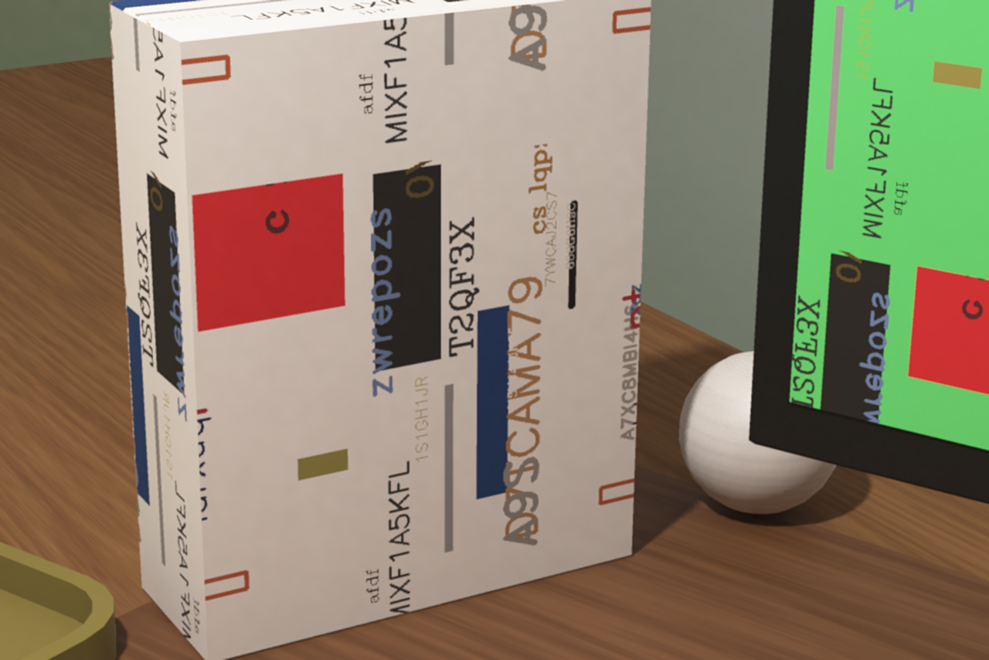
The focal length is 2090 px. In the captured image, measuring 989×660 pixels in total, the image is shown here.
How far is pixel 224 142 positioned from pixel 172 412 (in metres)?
0.089

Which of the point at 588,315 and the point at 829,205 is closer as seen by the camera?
the point at 829,205

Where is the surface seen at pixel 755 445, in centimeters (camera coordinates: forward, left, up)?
(70.1, -8.8, -3.9)

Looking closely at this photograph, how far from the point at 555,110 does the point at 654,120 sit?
68.4 centimetres

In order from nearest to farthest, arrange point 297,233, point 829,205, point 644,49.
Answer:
point 829,205
point 297,233
point 644,49

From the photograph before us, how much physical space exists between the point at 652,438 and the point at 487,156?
20.5 cm

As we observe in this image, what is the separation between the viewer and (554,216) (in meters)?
0.641

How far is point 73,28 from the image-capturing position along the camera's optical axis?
13.437 feet

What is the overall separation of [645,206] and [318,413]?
2.404 ft

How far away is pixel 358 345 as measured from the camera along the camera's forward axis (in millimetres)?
621

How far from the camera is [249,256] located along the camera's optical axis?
59.4cm

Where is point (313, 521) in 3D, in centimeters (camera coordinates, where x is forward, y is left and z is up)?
(63.2, 5.5, -5.8)

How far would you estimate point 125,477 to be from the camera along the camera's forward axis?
757mm

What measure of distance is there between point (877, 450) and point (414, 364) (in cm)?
23.7

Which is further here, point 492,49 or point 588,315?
point 588,315

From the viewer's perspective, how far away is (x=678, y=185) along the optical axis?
1.297 metres

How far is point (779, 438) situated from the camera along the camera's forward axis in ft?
1.415

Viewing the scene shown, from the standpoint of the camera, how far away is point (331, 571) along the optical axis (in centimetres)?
64.1

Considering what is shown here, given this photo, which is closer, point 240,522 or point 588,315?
point 240,522

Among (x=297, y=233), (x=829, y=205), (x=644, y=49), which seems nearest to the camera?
(x=829, y=205)

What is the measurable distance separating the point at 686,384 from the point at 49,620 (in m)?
0.300

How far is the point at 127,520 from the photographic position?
2.375 ft

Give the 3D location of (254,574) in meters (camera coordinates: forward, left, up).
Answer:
(0.628, 0.072, -0.074)
